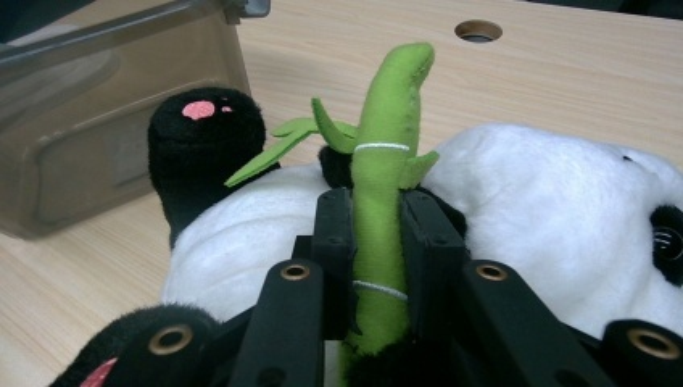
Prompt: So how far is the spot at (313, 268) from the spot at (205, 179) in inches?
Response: approx. 2.9 inches

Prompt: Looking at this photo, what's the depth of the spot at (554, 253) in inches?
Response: approx. 3.6 inches

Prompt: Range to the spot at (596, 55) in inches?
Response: approx. 13.2 inches

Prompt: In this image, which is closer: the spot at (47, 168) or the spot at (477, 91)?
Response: the spot at (47, 168)

